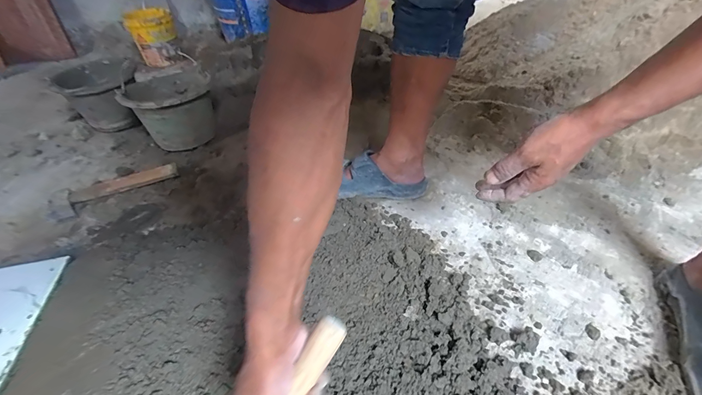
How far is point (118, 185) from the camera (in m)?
0.752
